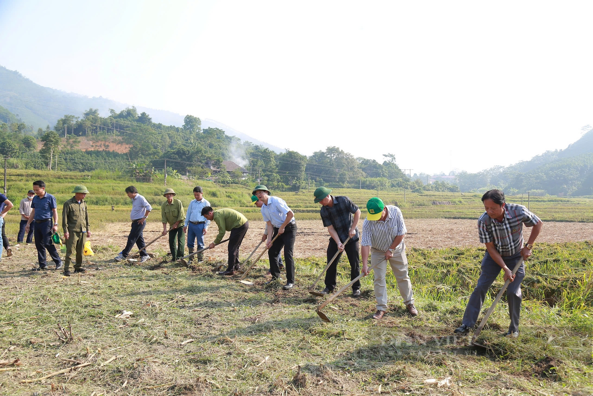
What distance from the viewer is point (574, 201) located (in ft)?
170

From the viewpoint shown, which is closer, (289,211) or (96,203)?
(289,211)

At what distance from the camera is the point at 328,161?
241 ft

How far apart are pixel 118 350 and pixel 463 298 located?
4809 millimetres

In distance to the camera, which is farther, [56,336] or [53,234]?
[53,234]

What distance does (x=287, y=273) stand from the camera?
19.3ft

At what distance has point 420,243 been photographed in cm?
1474

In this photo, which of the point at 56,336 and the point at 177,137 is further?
the point at 177,137

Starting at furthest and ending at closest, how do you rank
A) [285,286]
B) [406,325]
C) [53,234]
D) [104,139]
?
[104,139] → [53,234] → [285,286] → [406,325]

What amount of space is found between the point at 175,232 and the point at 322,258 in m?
4.02

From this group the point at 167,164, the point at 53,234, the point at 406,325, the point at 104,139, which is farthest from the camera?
the point at 104,139

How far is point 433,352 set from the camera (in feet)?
11.7

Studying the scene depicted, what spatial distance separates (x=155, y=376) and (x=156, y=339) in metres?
0.81

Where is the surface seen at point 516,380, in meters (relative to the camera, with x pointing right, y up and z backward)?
(1.85, -1.53, -3.01)

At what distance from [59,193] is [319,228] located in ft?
69.8

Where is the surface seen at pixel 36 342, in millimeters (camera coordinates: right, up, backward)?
(-2729, -1513, -3768)

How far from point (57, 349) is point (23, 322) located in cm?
104

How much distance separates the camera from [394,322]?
439cm

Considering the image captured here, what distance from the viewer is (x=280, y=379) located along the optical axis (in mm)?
3070

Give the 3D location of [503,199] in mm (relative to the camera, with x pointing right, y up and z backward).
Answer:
(2096, -14, -3627)

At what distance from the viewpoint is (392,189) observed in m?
64.5

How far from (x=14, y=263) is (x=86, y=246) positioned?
134cm

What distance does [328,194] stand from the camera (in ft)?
17.5
